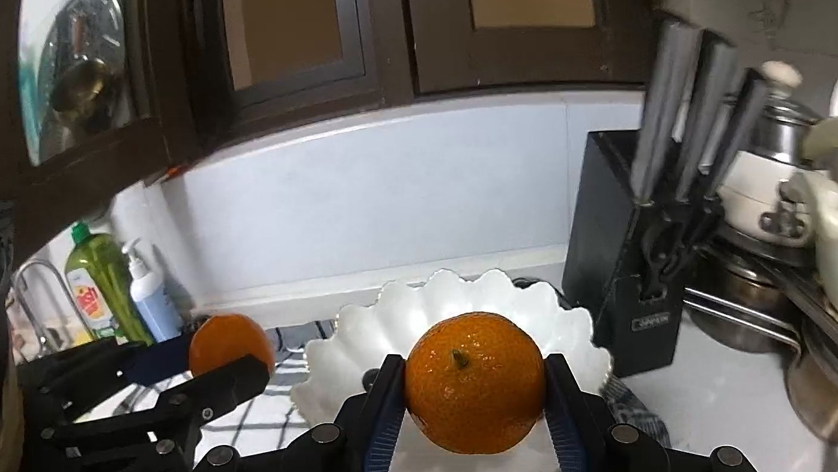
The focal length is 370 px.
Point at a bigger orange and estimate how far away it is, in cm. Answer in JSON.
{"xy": [473, 371], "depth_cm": 10.0}
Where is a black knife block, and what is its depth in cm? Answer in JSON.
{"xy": [604, 279], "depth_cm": 32.1}
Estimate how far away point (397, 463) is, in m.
0.286
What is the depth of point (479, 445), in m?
0.100
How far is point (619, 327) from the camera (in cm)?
32.4
